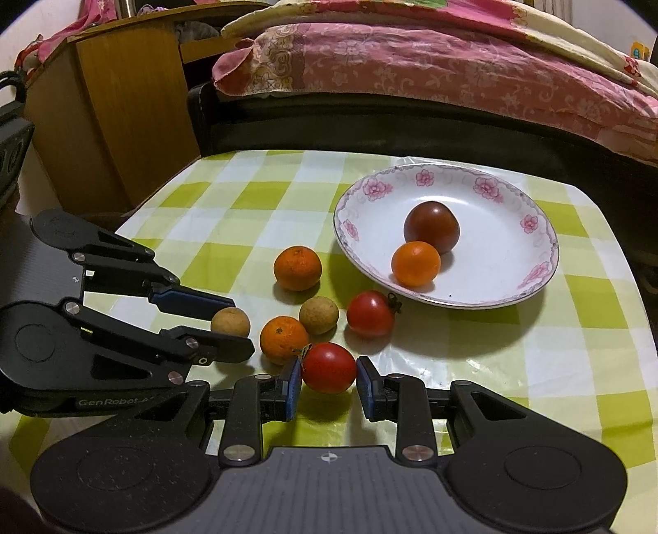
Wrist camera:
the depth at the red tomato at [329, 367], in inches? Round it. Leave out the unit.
5
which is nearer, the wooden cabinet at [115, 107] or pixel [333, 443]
pixel [333, 443]
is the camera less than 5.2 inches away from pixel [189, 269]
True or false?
false
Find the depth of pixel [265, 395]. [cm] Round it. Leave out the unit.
10
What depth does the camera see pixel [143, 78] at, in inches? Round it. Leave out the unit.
21
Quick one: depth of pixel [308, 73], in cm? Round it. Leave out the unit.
32
